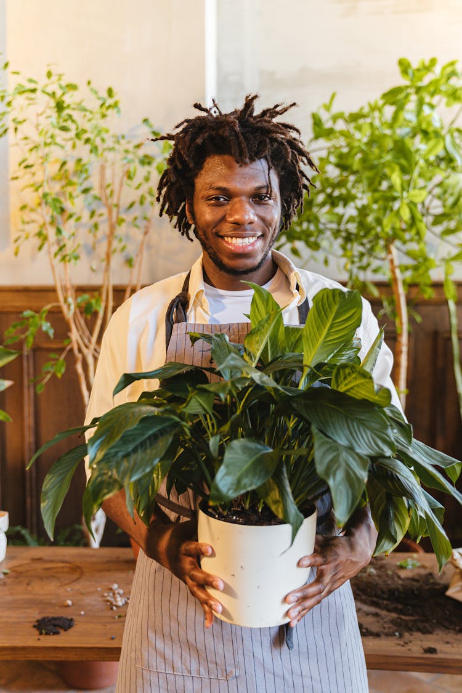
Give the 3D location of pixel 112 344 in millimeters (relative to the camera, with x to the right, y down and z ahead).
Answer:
(-246, -5, 1339)

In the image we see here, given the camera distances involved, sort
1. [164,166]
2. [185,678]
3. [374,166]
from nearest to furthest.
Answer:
[185,678] → [374,166] → [164,166]

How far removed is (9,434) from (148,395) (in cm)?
218

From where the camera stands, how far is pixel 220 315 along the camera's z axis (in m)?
1.38

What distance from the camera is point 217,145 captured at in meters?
1.31

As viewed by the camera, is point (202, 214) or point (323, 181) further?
point (323, 181)

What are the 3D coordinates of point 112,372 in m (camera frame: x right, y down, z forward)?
(-0.24, 0.05, 1.32)

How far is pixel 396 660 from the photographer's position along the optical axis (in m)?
1.64

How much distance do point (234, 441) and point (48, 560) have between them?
5.19 ft

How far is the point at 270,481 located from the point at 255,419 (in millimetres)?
149

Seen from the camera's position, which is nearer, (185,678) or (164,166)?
(185,678)

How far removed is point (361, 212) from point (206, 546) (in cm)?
162

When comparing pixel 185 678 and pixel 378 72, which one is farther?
pixel 378 72

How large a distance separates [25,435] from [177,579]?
6.31 ft

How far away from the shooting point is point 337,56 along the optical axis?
278cm

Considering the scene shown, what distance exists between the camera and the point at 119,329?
134 centimetres

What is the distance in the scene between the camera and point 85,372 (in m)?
2.91

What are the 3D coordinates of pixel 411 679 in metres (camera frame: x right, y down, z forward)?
(0.65, 1.20, 2.33)

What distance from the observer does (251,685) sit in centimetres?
114

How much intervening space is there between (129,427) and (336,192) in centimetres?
215

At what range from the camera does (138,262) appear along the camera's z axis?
2.73 metres

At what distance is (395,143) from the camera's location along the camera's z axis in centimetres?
203

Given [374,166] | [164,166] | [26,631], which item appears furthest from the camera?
[164,166]
